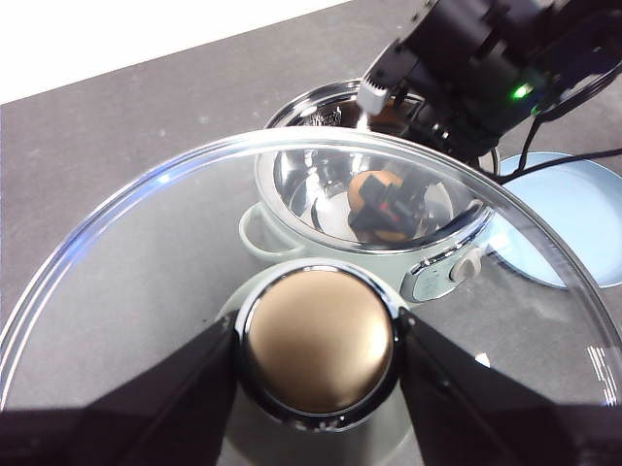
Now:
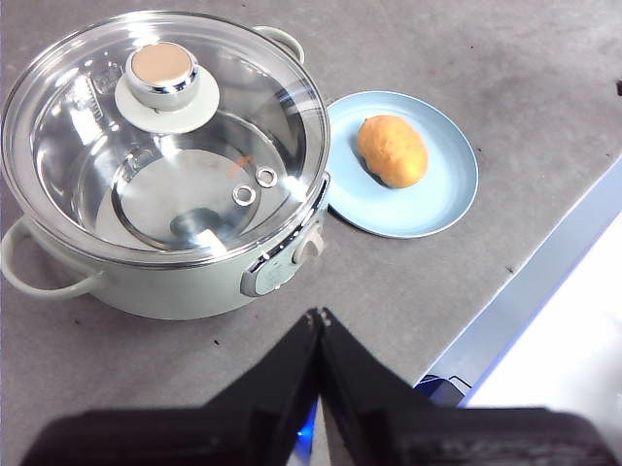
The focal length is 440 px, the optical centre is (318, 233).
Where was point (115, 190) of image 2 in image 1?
[314, 205]
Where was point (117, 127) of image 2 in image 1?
[326, 162]
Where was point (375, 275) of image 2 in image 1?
[528, 318]
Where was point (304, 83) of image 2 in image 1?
hidden
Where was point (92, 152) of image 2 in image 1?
[306, 172]
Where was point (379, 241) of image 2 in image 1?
[536, 288]
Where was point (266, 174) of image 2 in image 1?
[435, 208]
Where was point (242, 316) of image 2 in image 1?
hidden
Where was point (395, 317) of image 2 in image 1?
[543, 362]
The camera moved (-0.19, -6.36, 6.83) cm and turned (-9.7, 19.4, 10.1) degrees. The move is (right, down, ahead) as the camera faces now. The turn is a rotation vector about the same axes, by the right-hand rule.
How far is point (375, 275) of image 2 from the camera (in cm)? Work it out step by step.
Match in image 1: (528, 318)
Lens distortion: small
Corrected for the turn = (528, 318) rotated by (9.7, -19.4, -10.1) degrees = (368, 216)
Shift in y = 216 - 275 = -59 px
Pixels from centre = 216 - 233 = -17 px
Depth = (focal length * move down - pixels from centre * move ahead) / shift = (440 * (-6.36) - (-17) * 6.83) / (-59) = (-2798.4 - (-116.11)) / (-59) = -2682.29 / (-59) = 45.5 cm
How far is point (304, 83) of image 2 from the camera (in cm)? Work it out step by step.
Match in image 1: hidden, so can't triangulate
Depth: about 38.8 cm
